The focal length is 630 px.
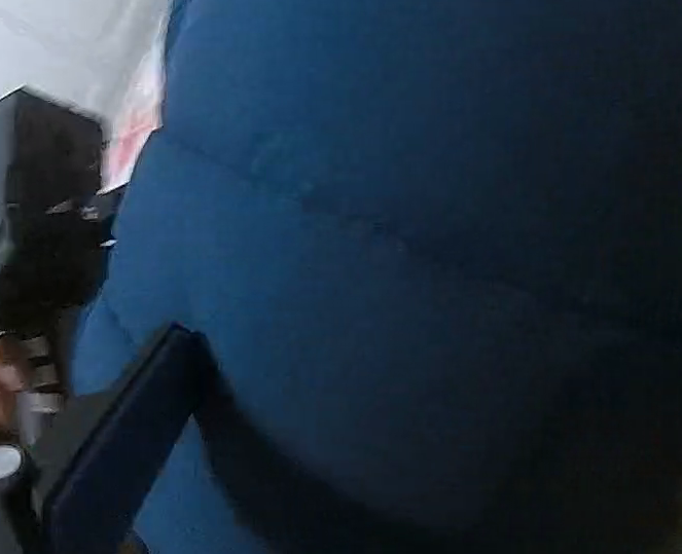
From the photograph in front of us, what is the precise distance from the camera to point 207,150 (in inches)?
4.47

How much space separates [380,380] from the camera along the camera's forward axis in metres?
0.092

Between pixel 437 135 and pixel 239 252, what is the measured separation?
40 mm

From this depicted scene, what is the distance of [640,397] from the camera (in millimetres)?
91

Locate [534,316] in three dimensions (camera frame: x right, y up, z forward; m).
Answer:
(0.027, -0.006, 0.087)

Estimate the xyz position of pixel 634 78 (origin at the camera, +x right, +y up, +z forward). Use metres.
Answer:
(0.040, 0.027, 0.078)

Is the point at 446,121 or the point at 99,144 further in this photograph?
the point at 99,144

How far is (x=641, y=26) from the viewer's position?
7.7cm

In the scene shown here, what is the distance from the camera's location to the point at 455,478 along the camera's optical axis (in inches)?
3.66

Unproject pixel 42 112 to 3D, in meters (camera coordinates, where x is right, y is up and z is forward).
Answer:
(-0.163, 0.078, 0.307)

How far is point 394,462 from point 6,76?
2.113m

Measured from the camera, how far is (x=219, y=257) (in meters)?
0.109

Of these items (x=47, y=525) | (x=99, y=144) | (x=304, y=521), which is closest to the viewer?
(x=47, y=525)

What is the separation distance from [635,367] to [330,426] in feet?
0.154

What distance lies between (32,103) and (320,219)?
0.890 feet

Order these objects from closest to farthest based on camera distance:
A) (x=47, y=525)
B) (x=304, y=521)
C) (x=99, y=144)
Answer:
(x=47, y=525), (x=304, y=521), (x=99, y=144)

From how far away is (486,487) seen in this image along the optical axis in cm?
9.3

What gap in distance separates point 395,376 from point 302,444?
2.0 cm

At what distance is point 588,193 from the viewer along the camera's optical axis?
0.269 ft

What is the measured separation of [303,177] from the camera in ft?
0.320
